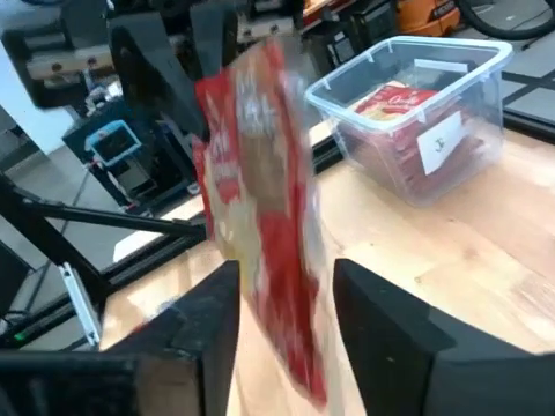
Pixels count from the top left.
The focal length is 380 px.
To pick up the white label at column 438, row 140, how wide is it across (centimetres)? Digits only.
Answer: 6.2
